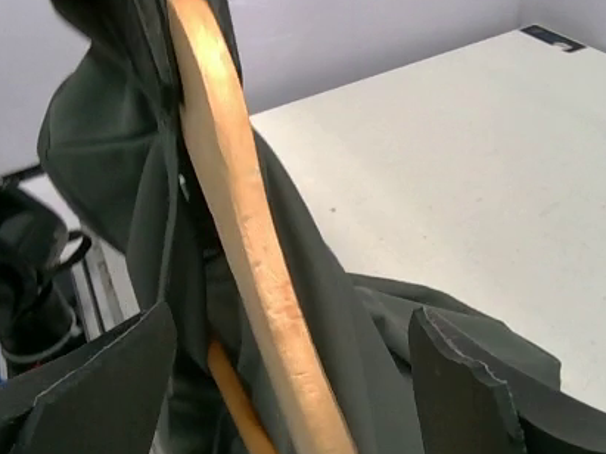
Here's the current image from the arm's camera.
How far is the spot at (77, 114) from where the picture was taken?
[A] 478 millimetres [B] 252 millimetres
B
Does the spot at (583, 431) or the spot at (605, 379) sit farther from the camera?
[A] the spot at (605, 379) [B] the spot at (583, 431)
A
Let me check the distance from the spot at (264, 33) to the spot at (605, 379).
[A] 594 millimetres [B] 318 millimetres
A
